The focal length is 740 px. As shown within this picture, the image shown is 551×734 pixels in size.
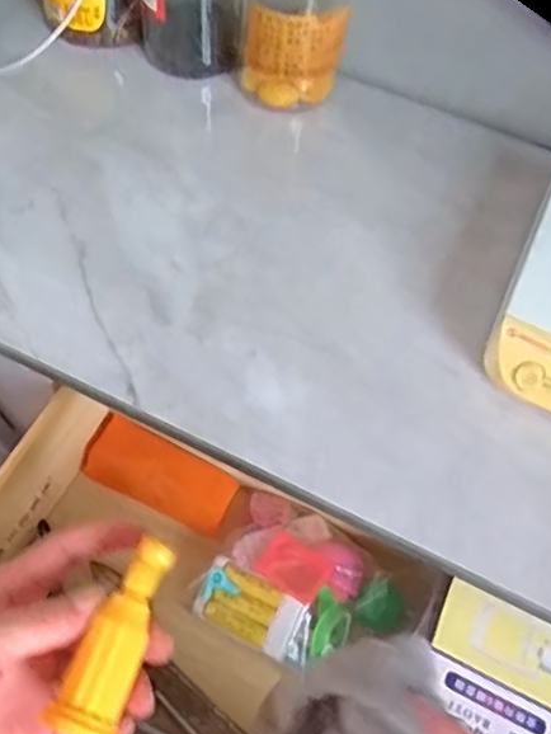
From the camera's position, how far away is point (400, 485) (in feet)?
1.446

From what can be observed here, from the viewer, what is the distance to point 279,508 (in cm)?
58.4

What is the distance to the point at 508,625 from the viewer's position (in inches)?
19.61

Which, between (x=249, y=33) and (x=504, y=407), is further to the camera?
(x=249, y=33)

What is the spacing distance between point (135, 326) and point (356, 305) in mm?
150

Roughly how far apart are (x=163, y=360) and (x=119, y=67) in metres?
0.293

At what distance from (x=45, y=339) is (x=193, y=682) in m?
0.256

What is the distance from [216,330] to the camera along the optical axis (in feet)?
1.574

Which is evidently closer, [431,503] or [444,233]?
[431,503]

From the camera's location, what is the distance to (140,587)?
344 millimetres

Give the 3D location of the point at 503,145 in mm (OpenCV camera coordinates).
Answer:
(181, -176, 586)

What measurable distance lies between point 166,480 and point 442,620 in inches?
9.08

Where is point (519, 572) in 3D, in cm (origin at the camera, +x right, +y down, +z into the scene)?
(13.4, 11.3, 41.8)

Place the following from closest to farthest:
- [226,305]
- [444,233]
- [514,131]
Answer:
[226,305] → [444,233] → [514,131]

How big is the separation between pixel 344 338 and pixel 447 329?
70mm

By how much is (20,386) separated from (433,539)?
401 millimetres

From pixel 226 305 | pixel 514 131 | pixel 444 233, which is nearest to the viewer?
pixel 226 305

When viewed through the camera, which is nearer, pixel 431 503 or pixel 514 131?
pixel 431 503

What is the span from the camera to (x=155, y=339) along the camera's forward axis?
0.471 meters

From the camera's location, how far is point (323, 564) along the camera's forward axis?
544mm

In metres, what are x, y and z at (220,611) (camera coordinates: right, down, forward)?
(-0.040, 0.177, 0.545)

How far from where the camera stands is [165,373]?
0.461 meters

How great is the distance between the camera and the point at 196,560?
1.878 feet
